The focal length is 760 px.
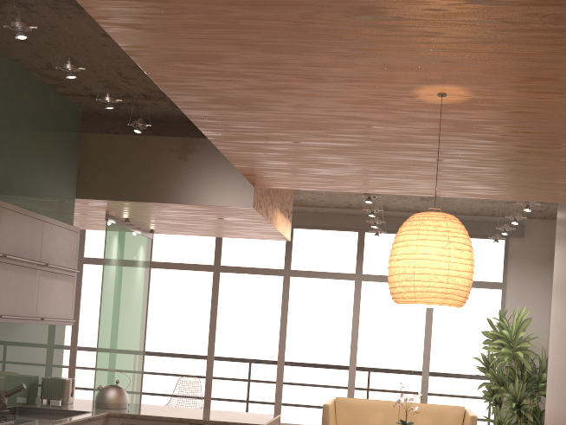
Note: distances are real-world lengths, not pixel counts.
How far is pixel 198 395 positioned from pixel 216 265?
187cm

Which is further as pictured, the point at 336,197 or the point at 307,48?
the point at 336,197

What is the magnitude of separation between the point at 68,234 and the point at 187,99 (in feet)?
6.61

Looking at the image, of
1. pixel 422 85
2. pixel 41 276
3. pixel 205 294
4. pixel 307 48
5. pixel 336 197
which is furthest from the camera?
pixel 205 294

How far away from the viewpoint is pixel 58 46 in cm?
541

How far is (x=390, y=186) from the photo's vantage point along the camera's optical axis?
6.06 m

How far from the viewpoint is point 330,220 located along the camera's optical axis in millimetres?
10846

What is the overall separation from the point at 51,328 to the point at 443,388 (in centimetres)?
586

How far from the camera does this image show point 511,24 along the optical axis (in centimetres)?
294

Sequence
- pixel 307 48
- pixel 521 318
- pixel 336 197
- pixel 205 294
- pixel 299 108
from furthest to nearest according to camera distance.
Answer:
1. pixel 205 294
2. pixel 336 197
3. pixel 521 318
4. pixel 299 108
5. pixel 307 48

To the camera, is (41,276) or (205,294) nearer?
(41,276)

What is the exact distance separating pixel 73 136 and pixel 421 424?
5.22 metres

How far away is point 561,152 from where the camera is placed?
465 cm

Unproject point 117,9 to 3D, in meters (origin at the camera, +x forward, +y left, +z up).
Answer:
(3.15, 0.64, 0.78)

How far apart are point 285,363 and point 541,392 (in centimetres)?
367

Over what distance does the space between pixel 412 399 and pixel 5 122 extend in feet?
15.1

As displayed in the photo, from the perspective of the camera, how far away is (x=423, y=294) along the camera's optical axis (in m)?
3.46

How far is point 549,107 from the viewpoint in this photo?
151 inches

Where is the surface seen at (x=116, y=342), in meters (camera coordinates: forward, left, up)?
(7.86, 1.71, -1.33)

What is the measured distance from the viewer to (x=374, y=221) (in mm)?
9107

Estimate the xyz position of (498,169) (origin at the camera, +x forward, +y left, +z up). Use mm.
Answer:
(5197, -1460, 294)

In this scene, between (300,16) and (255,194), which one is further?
(255,194)

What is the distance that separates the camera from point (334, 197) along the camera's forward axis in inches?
397
